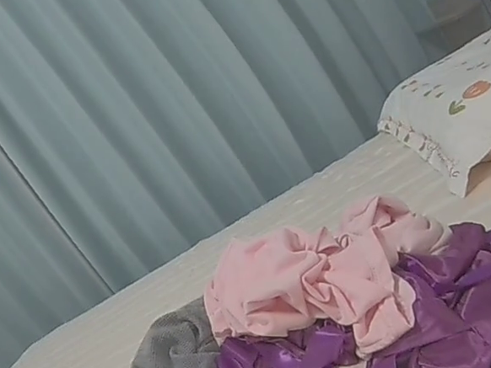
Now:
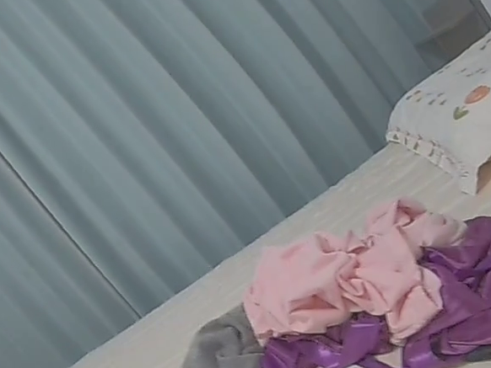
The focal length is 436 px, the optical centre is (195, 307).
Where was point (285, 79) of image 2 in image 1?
[278, 59]
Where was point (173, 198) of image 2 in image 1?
[154, 174]
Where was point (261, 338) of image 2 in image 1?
[218, 337]
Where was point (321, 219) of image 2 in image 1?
[297, 209]
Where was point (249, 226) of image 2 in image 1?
[230, 206]
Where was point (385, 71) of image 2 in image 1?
[383, 58]
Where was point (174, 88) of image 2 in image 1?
[162, 60]
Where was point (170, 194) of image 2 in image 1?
[152, 169]
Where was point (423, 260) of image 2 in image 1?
[399, 268]
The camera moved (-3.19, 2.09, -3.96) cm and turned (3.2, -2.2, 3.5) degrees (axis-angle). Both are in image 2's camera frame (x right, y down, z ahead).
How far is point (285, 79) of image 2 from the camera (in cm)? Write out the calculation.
Same point in image 1: (278, 59)
Lens distortion: too large to triangulate
Estimated depth ≈ 141.2 cm
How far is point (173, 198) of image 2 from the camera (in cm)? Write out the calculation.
Same point in image 1: (154, 174)
Lens distortion: small
Corrected for the turn = (154, 174) rotated by (-3.2, 2.2, -3.5) degrees = (164, 203)
Shift in x = 164 − 173 = -9 px, too small to triangulate
Estimated depth ≈ 168.5 cm
